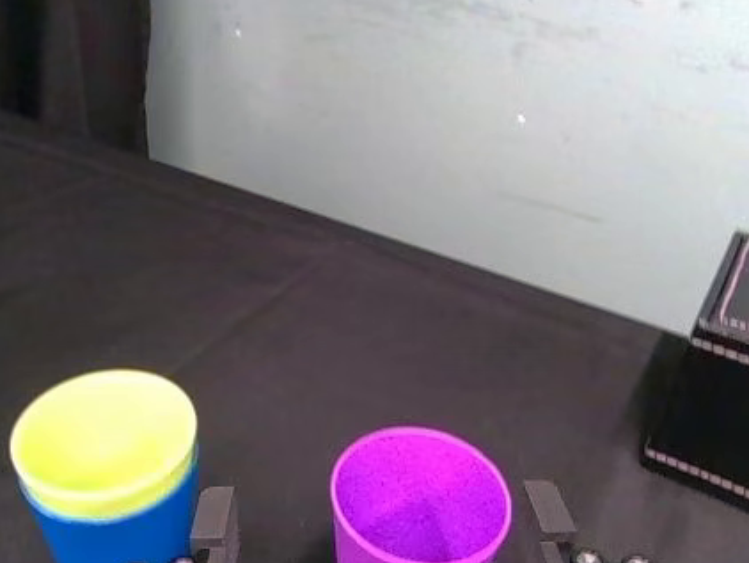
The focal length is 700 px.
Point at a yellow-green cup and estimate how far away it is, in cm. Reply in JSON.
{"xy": [105, 439], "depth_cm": 28.1}
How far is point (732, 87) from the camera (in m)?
0.632
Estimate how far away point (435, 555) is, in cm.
29.2
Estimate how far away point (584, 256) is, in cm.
77.8
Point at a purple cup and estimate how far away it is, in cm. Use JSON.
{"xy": [416, 530], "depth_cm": 29.1}
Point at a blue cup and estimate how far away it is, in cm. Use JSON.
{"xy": [98, 560], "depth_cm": 24.1}
